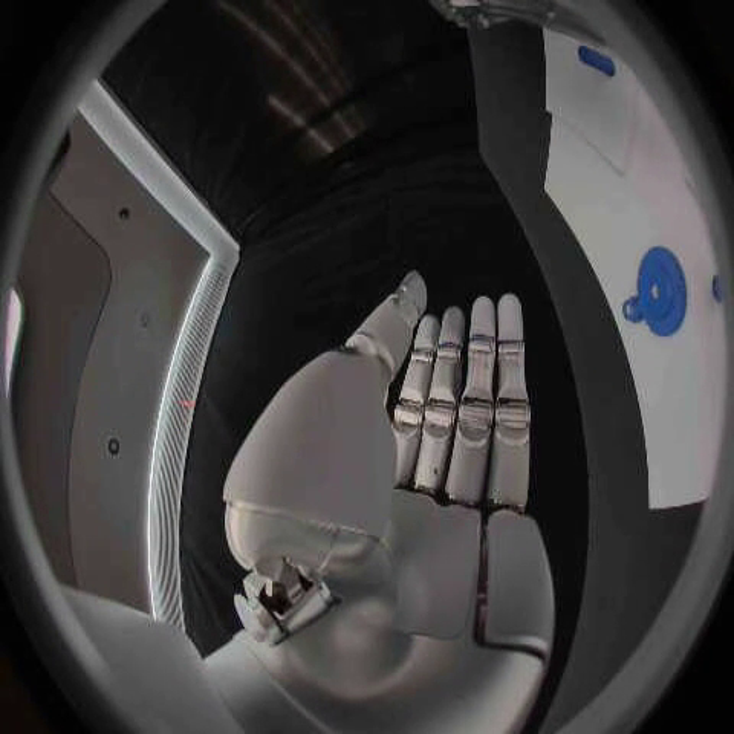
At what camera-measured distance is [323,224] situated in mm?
1125

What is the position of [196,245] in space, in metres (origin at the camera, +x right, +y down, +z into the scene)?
(-1.312, -0.738, 1.146)

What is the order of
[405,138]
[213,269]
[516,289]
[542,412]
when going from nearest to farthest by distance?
[542,412] → [516,289] → [405,138] → [213,269]

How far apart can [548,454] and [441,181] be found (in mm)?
1062

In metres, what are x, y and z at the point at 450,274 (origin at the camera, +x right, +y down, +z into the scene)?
(0.308, -0.284, 0.728)

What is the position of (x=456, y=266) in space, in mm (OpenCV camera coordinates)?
(335, -311, 726)

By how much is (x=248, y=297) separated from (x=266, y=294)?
0.213 m

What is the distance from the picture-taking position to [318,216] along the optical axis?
3.847 ft

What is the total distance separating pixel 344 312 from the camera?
870 millimetres

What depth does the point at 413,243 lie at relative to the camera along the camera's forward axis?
0.832 m

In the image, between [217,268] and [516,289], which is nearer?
[516,289]

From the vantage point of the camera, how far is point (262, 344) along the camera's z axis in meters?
1.039

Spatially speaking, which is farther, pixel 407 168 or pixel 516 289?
pixel 407 168

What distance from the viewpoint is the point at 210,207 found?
120.1 cm

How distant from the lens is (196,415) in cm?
117.2

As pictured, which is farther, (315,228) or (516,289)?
(315,228)

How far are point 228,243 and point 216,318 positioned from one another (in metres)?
0.536

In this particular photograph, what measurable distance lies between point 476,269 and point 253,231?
169.6 cm

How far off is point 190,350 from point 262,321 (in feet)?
2.221

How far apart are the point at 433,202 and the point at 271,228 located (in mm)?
1249

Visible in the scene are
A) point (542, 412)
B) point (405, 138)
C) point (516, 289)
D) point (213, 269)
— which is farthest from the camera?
point (213, 269)

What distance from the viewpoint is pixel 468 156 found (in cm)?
81.4

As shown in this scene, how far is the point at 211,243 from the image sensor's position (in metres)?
1.259
